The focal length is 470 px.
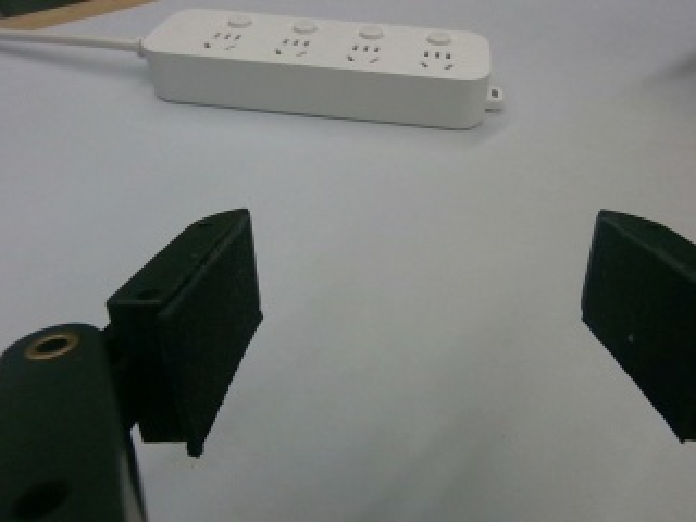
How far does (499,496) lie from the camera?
0.453ft

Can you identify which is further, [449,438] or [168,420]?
[449,438]

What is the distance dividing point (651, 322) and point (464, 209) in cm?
15.0

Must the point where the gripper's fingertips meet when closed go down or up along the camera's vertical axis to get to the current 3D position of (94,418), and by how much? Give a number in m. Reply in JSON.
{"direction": "down", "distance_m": 0.017}

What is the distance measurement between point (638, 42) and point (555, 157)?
0.20 meters

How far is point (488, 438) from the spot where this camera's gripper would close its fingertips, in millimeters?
74

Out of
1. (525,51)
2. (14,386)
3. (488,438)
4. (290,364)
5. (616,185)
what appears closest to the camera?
(14,386)

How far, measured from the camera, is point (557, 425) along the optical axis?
152mm

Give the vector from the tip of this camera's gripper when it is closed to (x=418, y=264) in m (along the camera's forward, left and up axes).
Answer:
(0.095, -0.011, 0.001)

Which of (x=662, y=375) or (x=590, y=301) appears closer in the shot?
(x=662, y=375)

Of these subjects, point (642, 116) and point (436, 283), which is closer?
point (436, 283)

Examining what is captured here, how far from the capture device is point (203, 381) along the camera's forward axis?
0.280 ft

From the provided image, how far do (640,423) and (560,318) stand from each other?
47mm

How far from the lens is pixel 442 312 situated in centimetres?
18.7

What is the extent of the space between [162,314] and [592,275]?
0.282 feet

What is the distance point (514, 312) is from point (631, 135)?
164 mm

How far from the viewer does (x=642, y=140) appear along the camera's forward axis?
26.5 cm

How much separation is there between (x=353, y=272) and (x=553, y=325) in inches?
3.32

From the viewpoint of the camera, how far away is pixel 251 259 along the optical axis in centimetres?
10.6

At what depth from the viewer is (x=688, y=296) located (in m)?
0.07

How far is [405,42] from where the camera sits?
0.934 ft

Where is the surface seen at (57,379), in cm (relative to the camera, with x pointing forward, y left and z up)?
(6.7, 3.9, -1.6)

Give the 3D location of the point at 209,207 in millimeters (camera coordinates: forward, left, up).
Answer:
(236, 66, 26)

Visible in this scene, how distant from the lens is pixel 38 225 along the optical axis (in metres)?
0.23

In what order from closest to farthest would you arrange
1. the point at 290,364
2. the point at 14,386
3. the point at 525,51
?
the point at 14,386, the point at 290,364, the point at 525,51

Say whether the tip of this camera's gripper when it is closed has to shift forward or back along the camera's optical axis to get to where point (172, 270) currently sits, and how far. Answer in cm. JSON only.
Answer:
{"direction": "back", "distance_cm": 2.6}

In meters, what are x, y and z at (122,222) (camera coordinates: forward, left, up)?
(0.231, 0.105, 0.018)
